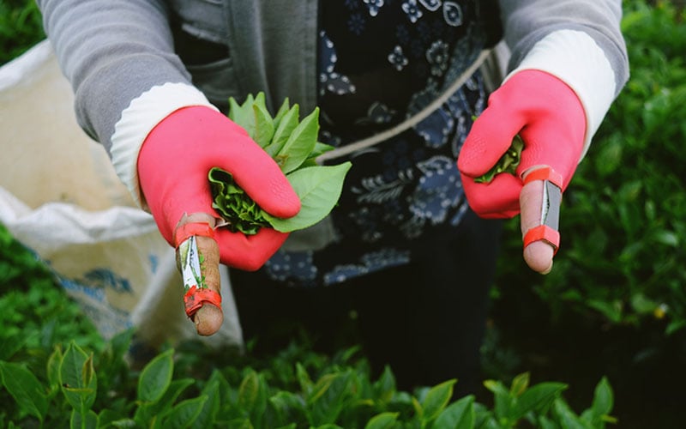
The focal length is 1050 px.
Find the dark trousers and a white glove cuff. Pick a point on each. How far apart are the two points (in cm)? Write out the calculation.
Dark trousers: at (390, 310), depth ~ 144.9 cm
White glove cuff: at (576, 72), depth ~ 99.8 cm
Offset across the image ~ 30.9 cm
Depth offset = 144.9 - 99.8 = 45.1 cm
Distance = sqrt(offset across the image**2 + depth offset**2) = sqrt(30.9**2 + 45.1**2) = 54.7 cm
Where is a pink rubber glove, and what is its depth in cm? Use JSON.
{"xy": [191, 187], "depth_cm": 91.8}
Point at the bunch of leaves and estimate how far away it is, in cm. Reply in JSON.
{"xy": [291, 161], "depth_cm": 98.0}
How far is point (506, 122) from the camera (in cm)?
96.2
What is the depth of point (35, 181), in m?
1.416
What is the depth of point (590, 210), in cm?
177.8
